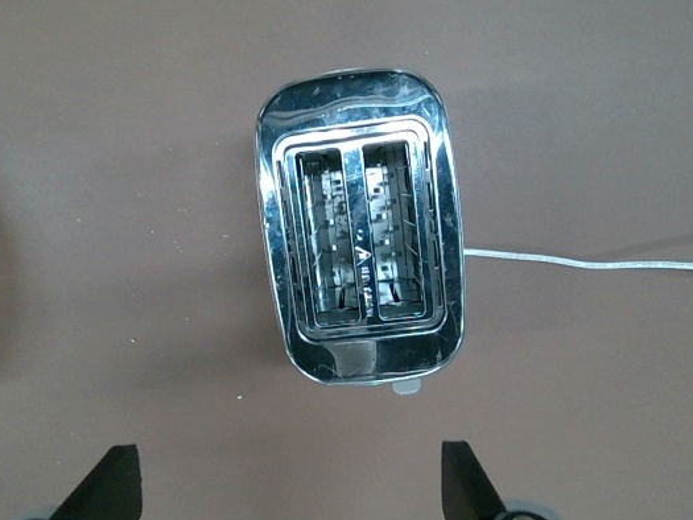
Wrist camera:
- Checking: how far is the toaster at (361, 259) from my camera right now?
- 16.2 inches
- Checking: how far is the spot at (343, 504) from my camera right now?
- 24.8 inches
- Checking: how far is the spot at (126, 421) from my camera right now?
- 24.2 inches
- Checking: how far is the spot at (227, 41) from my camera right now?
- 21.7 inches
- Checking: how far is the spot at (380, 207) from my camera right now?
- 19.1 inches
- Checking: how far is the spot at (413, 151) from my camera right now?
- 15.5 inches
